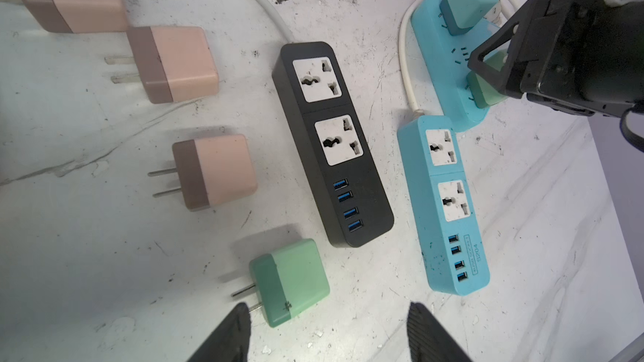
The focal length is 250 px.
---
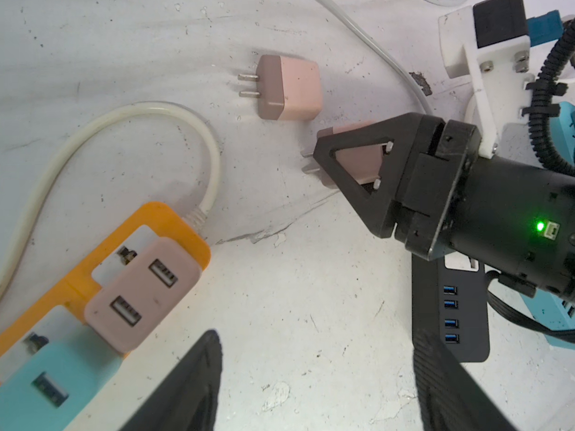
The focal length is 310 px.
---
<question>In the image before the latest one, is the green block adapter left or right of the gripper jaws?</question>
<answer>left</answer>
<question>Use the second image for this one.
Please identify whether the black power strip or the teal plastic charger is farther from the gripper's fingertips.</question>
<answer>black power strip</answer>
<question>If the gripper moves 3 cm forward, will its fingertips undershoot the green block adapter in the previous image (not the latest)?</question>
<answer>yes</answer>
